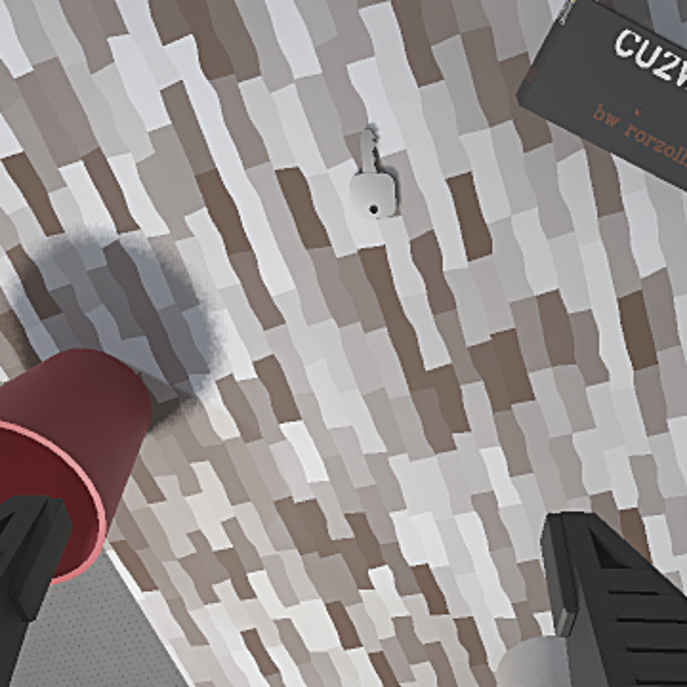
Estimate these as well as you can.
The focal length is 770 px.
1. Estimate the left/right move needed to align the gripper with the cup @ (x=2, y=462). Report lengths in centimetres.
left by 18.5 centimetres
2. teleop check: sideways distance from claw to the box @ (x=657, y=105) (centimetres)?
right by 11.1 centimetres
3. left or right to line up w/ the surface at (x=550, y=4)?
right
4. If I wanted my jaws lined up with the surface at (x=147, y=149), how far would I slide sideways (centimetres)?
left by 10.2 centimetres
